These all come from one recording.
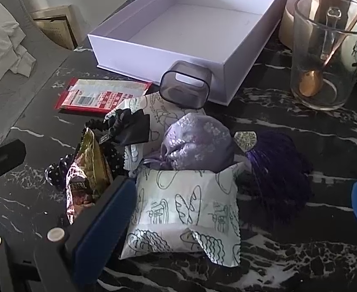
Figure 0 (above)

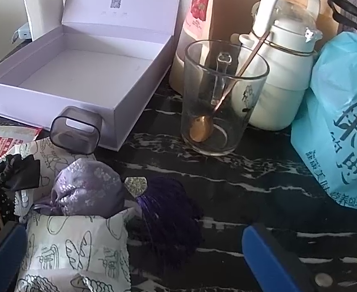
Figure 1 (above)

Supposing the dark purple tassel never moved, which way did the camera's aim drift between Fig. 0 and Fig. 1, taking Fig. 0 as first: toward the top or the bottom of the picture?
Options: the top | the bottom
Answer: the top
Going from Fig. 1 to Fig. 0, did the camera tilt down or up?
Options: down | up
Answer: down
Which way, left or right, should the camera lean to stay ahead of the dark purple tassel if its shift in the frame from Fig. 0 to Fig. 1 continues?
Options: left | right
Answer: left
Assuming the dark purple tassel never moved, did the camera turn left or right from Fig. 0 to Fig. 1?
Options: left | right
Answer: right
